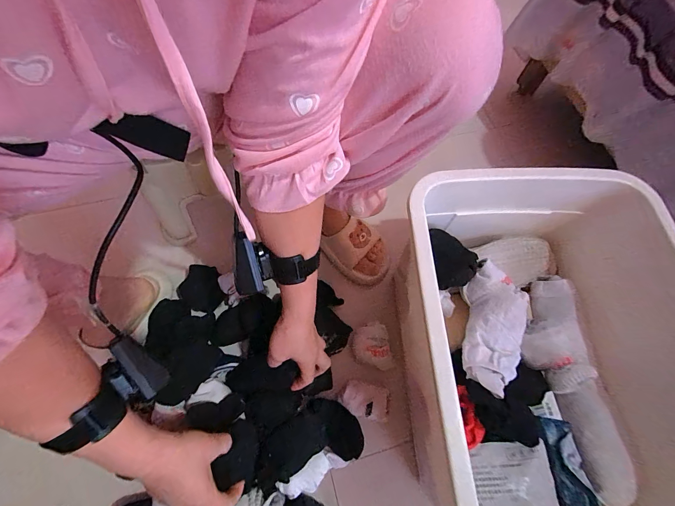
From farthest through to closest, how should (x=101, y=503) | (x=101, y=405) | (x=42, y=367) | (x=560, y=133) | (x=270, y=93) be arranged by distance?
(x=560, y=133), (x=101, y=503), (x=101, y=405), (x=42, y=367), (x=270, y=93)

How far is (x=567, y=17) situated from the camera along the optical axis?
63.7cm

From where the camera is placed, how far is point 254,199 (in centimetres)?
31.3

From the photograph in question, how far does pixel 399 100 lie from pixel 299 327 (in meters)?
0.284

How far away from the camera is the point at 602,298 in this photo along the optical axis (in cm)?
49.6

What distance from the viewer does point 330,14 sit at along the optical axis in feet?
0.574

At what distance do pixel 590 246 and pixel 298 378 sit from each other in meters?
0.515

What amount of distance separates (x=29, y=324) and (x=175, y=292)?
34.5 cm

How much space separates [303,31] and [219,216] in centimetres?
49.3

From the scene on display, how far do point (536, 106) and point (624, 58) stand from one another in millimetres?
203

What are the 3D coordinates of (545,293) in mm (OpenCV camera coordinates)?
(343, 66, 511)

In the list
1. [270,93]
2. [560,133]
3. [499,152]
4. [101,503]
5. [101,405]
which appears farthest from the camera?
[499,152]

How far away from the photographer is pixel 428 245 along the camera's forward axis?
14.26 inches

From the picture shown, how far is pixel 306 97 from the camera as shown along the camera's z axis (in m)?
0.219

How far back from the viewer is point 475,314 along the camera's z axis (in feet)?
1.456

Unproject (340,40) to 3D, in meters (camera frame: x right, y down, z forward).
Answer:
(0.002, -0.131, 0.191)

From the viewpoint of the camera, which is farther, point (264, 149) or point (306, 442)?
point (306, 442)

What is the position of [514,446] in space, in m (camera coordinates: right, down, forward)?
(0.228, 0.249, 0.401)

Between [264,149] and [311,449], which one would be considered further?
[311,449]

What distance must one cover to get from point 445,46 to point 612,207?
0.427 m

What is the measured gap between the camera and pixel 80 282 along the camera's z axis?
41.5 centimetres

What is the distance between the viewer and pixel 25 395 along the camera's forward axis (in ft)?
0.799
